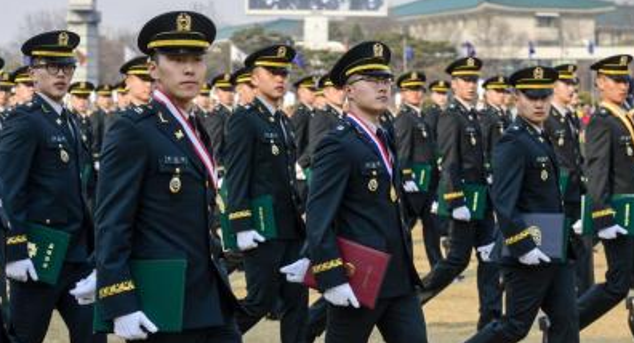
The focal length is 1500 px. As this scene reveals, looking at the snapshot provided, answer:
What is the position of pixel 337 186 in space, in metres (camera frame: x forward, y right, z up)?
(7.49, 0.10, -0.08)

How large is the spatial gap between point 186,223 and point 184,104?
518 mm

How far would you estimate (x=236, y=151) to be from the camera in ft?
32.8

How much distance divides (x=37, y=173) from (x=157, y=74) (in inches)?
100

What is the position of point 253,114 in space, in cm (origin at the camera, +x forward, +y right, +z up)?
(1005, -42, 38)

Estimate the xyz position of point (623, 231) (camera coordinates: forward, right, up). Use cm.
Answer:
(1043, 214, -42)

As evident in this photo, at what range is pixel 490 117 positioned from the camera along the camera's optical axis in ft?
54.5

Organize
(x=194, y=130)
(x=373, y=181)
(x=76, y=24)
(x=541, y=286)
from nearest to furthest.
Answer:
(x=194, y=130) < (x=373, y=181) < (x=541, y=286) < (x=76, y=24)

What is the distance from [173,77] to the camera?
20.7ft

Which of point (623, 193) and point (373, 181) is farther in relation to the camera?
point (623, 193)

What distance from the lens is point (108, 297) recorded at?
19.6ft

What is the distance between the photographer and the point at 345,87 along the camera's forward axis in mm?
7913

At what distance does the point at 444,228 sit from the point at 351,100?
10516 mm

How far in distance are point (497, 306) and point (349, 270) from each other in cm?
556

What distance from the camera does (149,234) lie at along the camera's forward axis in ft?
20.0

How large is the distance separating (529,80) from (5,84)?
24.8 feet

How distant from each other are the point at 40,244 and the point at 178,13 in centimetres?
247

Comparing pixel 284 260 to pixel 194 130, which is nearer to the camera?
pixel 194 130

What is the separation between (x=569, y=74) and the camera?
13455 millimetres

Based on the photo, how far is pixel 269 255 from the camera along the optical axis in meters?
9.62

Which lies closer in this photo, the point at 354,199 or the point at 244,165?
the point at 354,199

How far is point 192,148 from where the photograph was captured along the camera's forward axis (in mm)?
6213

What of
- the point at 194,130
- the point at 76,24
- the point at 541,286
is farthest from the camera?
the point at 76,24
